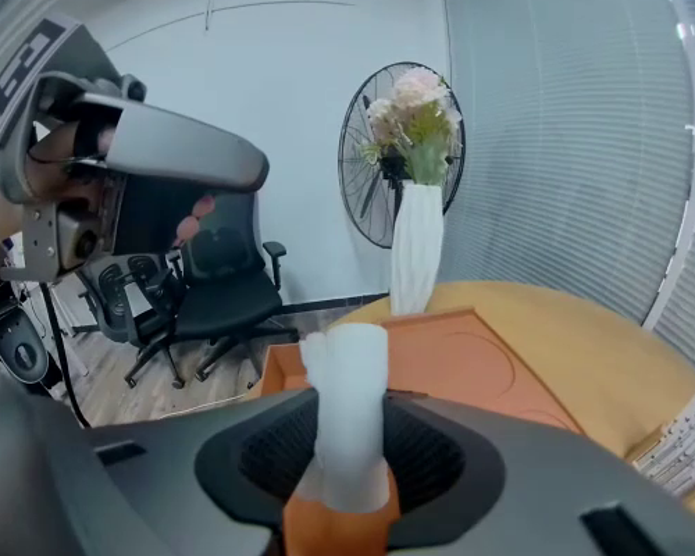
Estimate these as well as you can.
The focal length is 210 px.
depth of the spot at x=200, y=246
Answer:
111.2 cm.
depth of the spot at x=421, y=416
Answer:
7.1 cm.
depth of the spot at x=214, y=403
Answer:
90.9 cm.
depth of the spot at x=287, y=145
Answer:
112.1 cm.
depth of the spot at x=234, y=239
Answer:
118.7 cm.
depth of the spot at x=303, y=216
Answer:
133.3 cm.
